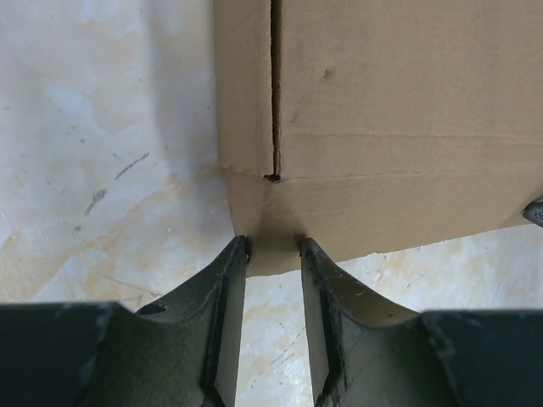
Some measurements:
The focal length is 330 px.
- How far left/right must the TCP travel to sit in line with the cardboard near (382, 120)?
- 4.2 centimetres right
- Distance from the jaw tips to the cardboard near (382, 120) along the approach axis?
- 3.1 centimetres
